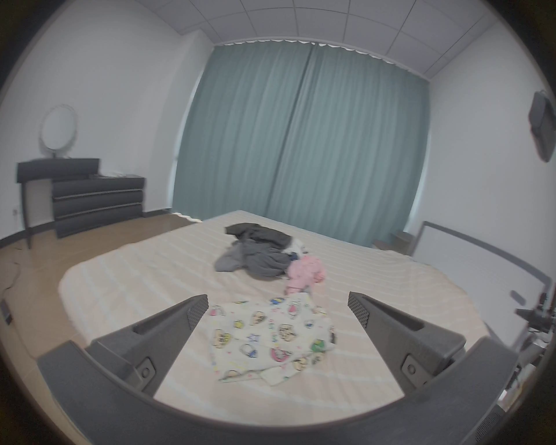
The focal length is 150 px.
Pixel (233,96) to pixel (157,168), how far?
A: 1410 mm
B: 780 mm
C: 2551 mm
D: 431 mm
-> A
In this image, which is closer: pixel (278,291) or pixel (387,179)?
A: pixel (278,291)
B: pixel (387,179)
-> A
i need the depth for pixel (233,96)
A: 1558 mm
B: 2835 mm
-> A
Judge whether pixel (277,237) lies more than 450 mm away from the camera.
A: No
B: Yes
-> B
